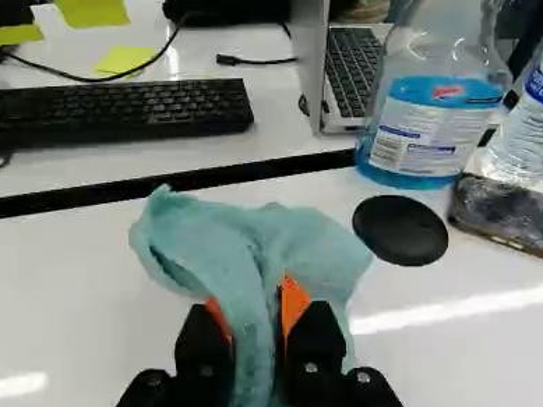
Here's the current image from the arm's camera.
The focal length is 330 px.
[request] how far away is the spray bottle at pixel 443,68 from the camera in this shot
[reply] 28.5 centimetres
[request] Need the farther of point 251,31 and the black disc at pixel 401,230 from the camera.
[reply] Point 251,31
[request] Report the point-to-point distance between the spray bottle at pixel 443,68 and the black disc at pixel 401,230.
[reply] 14.2 centimetres
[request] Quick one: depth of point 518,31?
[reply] 197.4 centimetres
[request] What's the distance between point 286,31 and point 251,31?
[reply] 6.3 centimetres
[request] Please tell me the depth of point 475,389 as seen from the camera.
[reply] 23.1 centimetres
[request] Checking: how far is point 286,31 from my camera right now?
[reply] 63.3 centimetres
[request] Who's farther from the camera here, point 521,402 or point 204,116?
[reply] Point 204,116
